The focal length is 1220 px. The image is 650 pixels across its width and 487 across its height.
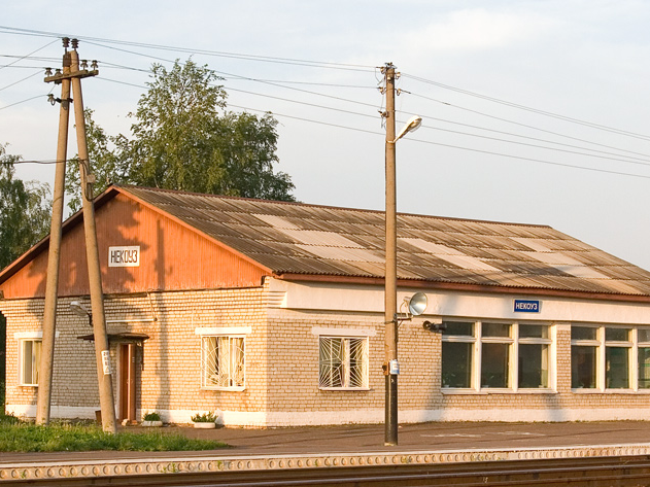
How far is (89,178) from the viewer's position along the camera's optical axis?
2636 cm

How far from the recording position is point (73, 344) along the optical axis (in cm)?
3439

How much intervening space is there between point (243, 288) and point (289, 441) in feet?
17.6

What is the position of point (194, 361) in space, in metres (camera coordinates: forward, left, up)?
(31.07, 3.32, -3.01)

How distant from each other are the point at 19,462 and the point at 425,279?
14.2 meters

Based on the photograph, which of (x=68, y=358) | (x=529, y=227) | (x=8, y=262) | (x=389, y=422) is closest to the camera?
(x=389, y=422)

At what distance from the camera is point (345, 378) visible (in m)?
30.1

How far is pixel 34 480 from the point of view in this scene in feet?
50.8

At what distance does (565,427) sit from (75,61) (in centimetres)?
1495

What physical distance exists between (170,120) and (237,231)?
32860mm

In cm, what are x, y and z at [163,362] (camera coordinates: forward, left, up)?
(3195, 422, -312)

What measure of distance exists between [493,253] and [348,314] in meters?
8.66

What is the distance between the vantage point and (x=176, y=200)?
34.3 m

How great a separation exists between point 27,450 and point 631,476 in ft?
35.7

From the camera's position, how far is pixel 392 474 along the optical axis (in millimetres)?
17155

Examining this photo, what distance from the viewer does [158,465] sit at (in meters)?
19.0

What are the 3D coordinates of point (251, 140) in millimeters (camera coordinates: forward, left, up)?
(66847, 3961, 5575)

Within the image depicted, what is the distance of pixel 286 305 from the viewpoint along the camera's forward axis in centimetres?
2880

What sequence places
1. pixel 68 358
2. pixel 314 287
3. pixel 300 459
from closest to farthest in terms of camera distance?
1. pixel 300 459
2. pixel 314 287
3. pixel 68 358

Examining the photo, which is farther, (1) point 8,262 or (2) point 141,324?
(1) point 8,262

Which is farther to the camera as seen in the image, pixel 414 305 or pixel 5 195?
pixel 5 195

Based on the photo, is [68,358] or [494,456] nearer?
[494,456]

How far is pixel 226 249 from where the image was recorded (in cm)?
3004
